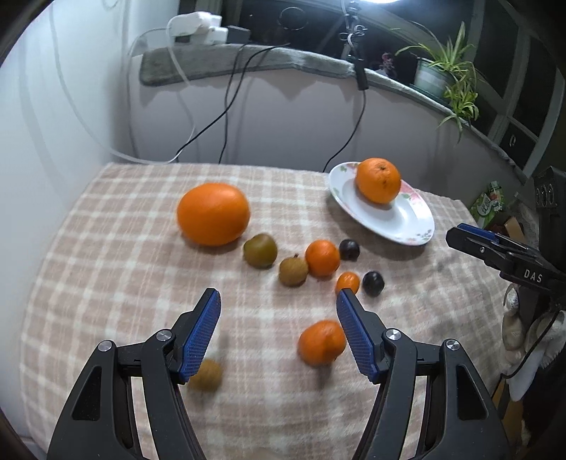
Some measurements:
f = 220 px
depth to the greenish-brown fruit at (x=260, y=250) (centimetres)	20.4
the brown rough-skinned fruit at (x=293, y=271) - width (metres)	0.028
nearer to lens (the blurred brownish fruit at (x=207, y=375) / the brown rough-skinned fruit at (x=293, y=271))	blurred brownish fruit
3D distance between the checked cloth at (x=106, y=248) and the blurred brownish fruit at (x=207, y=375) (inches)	7.3
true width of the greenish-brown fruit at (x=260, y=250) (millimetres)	34
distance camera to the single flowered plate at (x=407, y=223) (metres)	0.291
